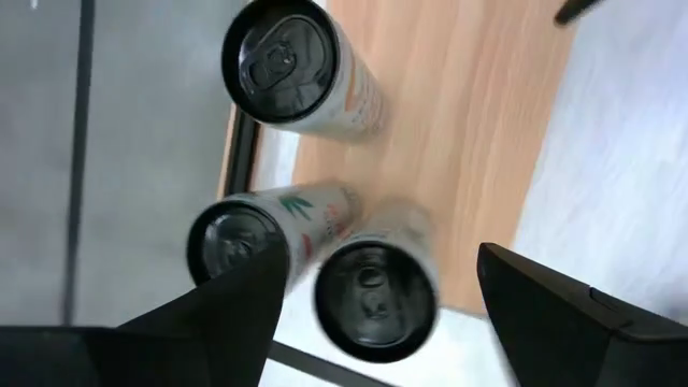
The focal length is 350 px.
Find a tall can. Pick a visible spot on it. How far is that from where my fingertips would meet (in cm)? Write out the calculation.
Where the fingertips would meet: pixel (379, 257), depth ≈ 11.0 cm
Tall can: pixel (378, 277), depth ≈ 14.8 cm
Forward = object depth - fingertip depth = 14.8 - 11.0 = 3.8 cm
Right of the fingertips ≈ 0.3 cm
Down from the fingertips ≈ 1.5 cm
Straight-line distance = sqrt(forward^2 + right^2 + down^2) = sqrt(3.8^2 + 0.3^2 + 1.5^2) = 4.1 cm
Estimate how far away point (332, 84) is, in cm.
14.0
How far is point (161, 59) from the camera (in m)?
1.242
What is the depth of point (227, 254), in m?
0.162
